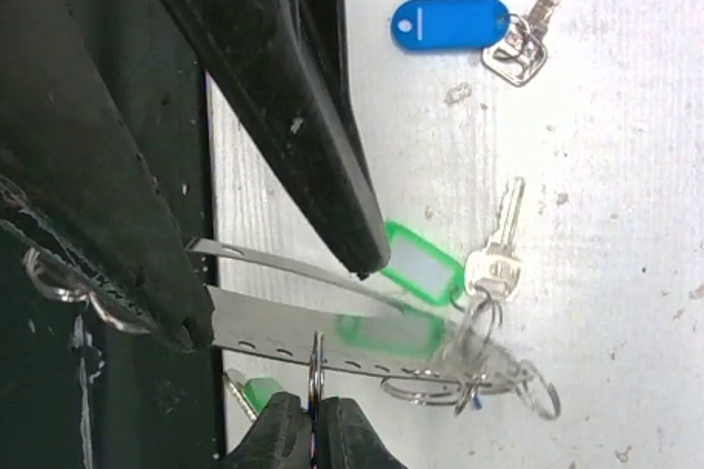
Input: Rejecting the object shown higher in the frame, which of the blue key at (458, 22) or the green tag at (423, 268) would be chosen? Format: JSON
Output: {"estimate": "the green tag"}
Input: From the camera's view, if a tape measure were pulled out from the gripper to reach the blue key at (458, 22), which way would it extend, right or left? Format: JSON
Output: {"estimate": "right"}
Input: If a plan requires the blue key at (458, 22) to be right of the gripper in the camera view, is that requirement met? Format: JSON
Output: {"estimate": "yes"}
